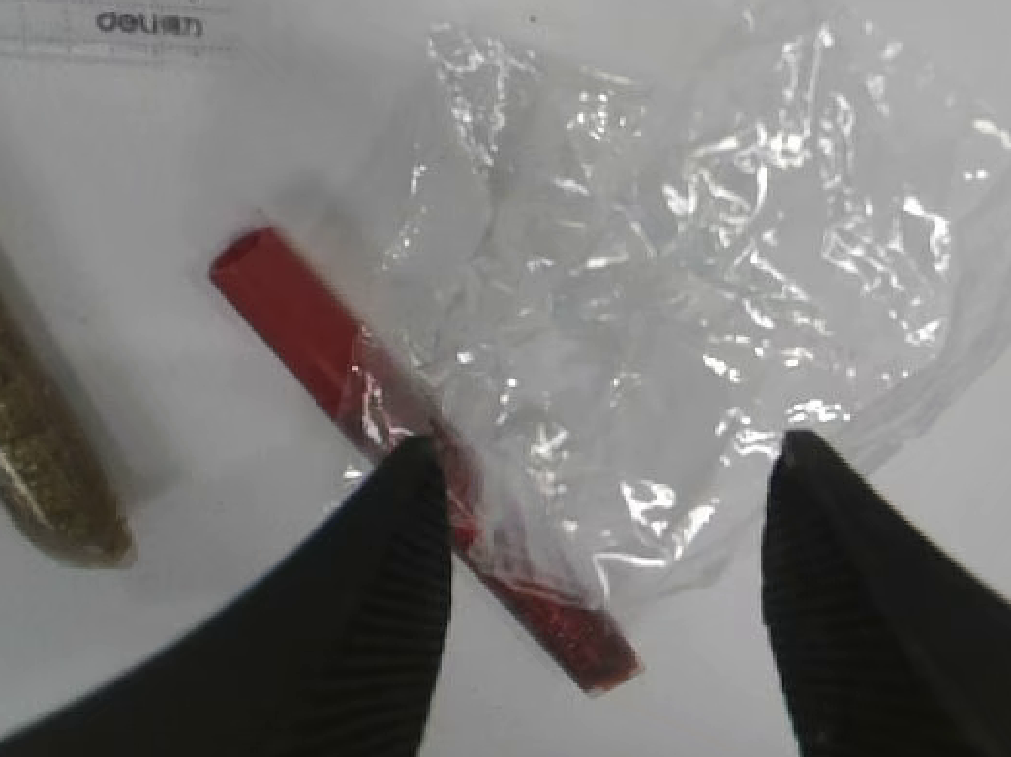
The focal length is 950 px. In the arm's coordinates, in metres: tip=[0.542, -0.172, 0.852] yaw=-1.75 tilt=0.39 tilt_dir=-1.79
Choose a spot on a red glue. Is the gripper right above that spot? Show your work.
Red glue: at (301, 310)
Going straight down, the gripper lands at: (466, 261)
Error right in the picture ≈ -0.031 m
Error up in the picture ≈ 0.001 m
Picture right, in the arm's axes = (cos(yaw), sin(yaw)) = (cos(-1.75), sin(-1.75)) = (-0.178, -0.984)
Picture up, in the arm's axes = (-sin(yaw), cos(yaw)) = (0.984, -0.178)
Move = error right × picture right + error up × picture up = -0.031 × (-0.178, -0.984) + 0.001 × (0.984, -0.178) = (0.007, 0.030) m
New position = tip + move = (0.542, -0.172) + (0.007, 0.030) = (0.549, -0.142) m
Length of the move = √(0.007² + 0.030²) = 0.031 m
Lined up (within 0.02 m)? 0.031 ≥ 0.02, so no
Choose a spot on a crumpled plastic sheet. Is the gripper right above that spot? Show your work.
Crumpled plastic sheet: at (709, 277)
Going straight down, the gripper lands at: (466, 261)
Error right in the picture ≈ 0.049 m
Error up in the picture ≈ -0.010 m
Picture right, in the arm's axes = (cos(yaw), sin(yaw)) = (cos(-1.75), sin(-1.75)) = (-0.178, -0.984)
Picture up, in the arm's axes = (-sin(yaw), cos(yaw)) = (0.984, -0.178)
Move = error right × picture right + error up × picture up = 0.049 × (-0.178, -0.984) + (-0.010) × (0.984, -0.178) = (-0.019, -0.046) m
New position = tip + move = (0.542, -0.172) + (-0.019, -0.046) = (0.523, -0.218) m
Length of the move = √((-0.019)² + (-0.046)²) = 0.050 m
Lined up (within 0.02 m)? 0.050 ≥ 0.02, so no
